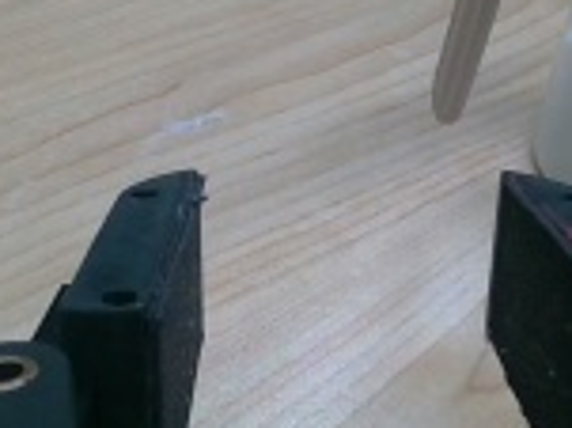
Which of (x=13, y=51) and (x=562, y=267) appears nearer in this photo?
(x=562, y=267)

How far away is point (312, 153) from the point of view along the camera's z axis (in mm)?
224

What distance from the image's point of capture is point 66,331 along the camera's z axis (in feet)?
0.24

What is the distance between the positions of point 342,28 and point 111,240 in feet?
0.69

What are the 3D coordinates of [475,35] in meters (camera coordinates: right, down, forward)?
(0.043, -0.040, 0.185)

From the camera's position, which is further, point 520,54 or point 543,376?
point 520,54

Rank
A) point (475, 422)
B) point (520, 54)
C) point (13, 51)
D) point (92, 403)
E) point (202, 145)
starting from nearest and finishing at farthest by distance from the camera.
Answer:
point (92, 403), point (475, 422), point (202, 145), point (13, 51), point (520, 54)

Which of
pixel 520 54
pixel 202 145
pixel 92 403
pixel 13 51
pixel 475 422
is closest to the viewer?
pixel 92 403

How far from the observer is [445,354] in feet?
0.56

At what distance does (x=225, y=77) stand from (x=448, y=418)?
13.2 centimetres

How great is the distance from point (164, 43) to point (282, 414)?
148 mm

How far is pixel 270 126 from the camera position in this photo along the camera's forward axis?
23.2 centimetres

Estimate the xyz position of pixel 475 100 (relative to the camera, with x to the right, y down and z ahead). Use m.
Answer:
(0.057, -0.035, 0.250)

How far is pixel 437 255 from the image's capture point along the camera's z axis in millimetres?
194

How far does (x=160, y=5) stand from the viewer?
285mm

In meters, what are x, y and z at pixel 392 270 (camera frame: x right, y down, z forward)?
(0.024, 0.013, 0.190)

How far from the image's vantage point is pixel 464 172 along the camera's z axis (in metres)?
0.22

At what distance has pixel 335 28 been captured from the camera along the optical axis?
0.920ft

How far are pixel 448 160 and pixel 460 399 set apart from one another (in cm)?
8.1

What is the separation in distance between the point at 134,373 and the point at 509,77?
21.3 cm

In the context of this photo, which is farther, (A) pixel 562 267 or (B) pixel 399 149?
(B) pixel 399 149

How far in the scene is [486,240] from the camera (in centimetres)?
20.0
